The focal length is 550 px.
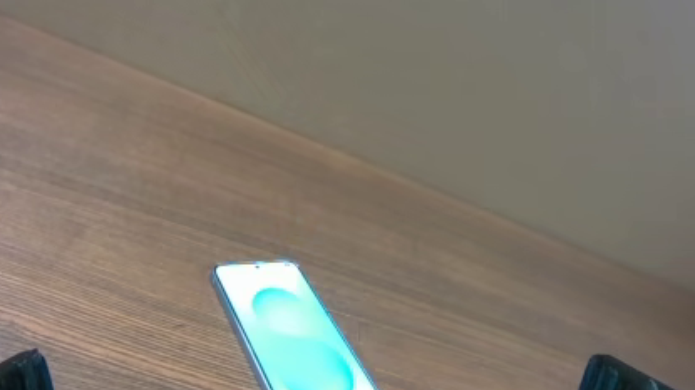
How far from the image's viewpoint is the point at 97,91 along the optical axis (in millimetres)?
510

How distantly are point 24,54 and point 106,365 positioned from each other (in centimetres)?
36.8

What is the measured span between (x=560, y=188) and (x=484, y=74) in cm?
18.0

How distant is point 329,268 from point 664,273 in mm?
537

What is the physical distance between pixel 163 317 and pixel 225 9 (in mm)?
351

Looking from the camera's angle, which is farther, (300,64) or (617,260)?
(617,260)

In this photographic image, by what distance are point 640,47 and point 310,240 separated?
0.414 m

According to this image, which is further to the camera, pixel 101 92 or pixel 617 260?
pixel 617 260

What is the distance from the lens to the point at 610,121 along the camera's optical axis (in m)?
0.629

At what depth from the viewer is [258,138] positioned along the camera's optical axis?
0.578 metres

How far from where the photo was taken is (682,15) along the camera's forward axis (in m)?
0.571

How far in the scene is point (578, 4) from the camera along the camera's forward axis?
562 mm

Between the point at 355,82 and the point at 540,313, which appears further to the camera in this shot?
the point at 355,82

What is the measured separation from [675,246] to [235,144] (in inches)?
22.84

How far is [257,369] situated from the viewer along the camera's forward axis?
1.048ft

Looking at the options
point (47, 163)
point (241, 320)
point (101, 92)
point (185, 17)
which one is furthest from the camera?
point (185, 17)

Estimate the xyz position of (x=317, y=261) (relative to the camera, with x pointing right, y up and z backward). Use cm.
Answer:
(-2.5, -5.4, -43.8)

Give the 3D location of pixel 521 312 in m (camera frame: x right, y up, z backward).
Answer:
(0.162, -0.109, -0.515)

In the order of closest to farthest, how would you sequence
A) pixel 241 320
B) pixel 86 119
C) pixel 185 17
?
1. pixel 241 320
2. pixel 86 119
3. pixel 185 17

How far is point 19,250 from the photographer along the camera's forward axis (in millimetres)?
314

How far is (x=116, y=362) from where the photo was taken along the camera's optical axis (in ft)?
0.926

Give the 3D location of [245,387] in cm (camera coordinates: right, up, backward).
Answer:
(-5.8, -10.9, -30.7)

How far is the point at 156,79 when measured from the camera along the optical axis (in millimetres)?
585
